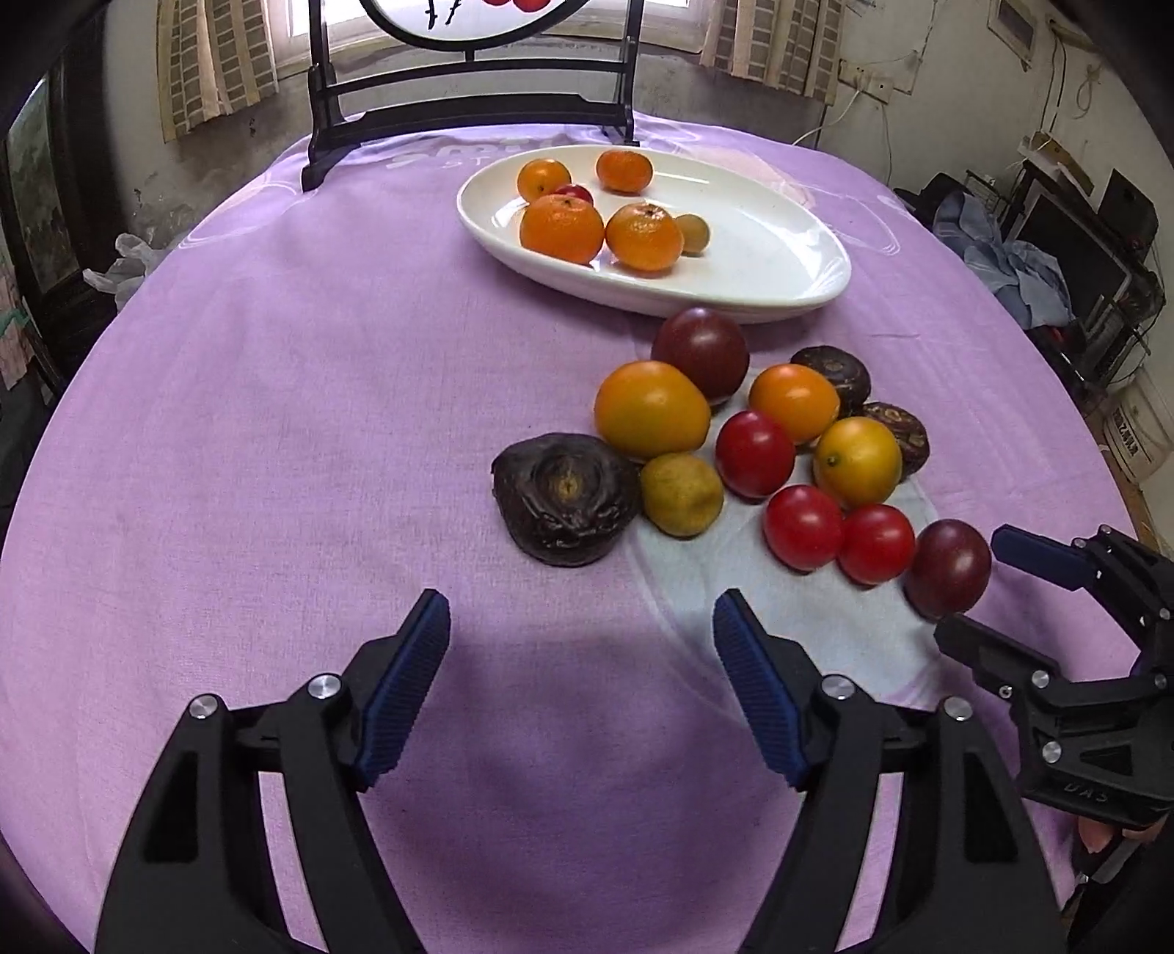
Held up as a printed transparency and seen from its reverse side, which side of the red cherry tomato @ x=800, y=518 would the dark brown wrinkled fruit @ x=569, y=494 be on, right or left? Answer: right
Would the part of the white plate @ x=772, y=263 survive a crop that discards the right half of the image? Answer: no
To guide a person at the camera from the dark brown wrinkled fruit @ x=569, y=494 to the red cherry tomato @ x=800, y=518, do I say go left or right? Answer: right
